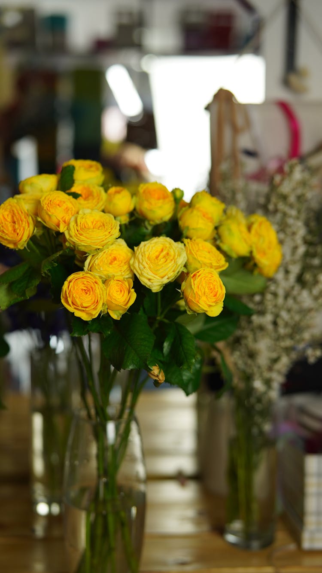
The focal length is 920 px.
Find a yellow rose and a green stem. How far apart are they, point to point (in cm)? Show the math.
Yellow rose: pixel (265, 245), depth: about 104.1 cm
Green stem: pixel (90, 378), depth: about 102.9 cm
Difference across the image: about 24.7 cm
Depth difference = 104.1 - 102.9 = 1.2 cm
Total distance = sqrt(difference across the image^2 + depth difference^2) = sqrt(24.7^2 + 1.2^2) = 24.7 cm
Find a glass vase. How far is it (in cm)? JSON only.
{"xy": [51, 419], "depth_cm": 127.6}
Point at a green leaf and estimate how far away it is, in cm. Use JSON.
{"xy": [129, 342], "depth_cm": 94.2}
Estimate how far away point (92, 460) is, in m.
1.067
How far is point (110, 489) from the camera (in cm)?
104.8
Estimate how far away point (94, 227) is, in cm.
93.5
